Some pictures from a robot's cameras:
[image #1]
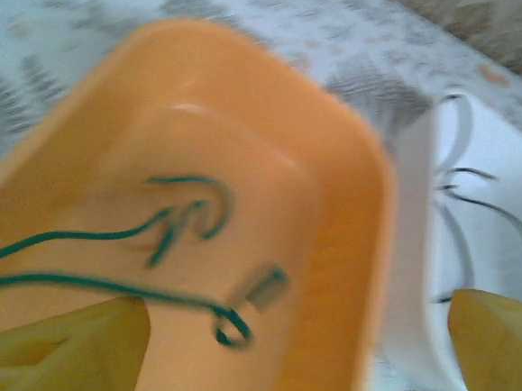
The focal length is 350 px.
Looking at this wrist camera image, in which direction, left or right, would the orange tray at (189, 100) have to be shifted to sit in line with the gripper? right
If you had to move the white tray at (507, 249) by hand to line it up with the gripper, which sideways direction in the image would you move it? left
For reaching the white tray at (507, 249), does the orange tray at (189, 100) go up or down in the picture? down
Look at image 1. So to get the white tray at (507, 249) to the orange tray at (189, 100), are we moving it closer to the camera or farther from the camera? closer
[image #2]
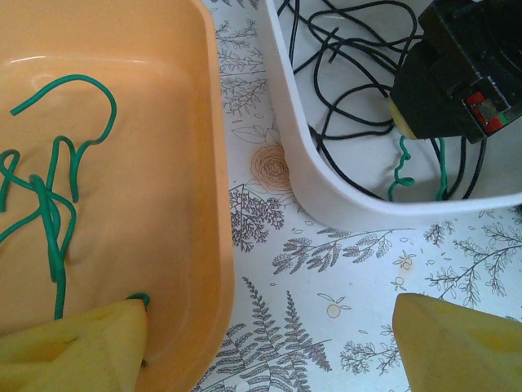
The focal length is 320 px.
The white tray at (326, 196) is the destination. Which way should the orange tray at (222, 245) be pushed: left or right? right
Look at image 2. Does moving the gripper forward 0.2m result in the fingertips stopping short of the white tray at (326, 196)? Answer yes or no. no
